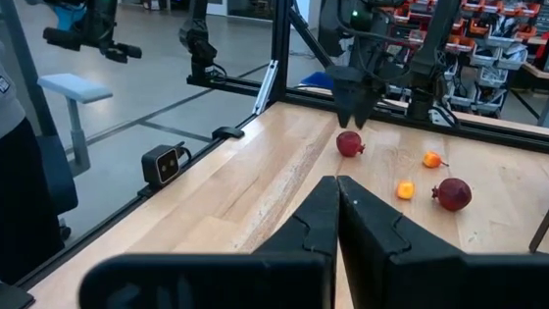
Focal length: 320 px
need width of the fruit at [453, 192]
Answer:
Around 4.5 cm, I'd say.
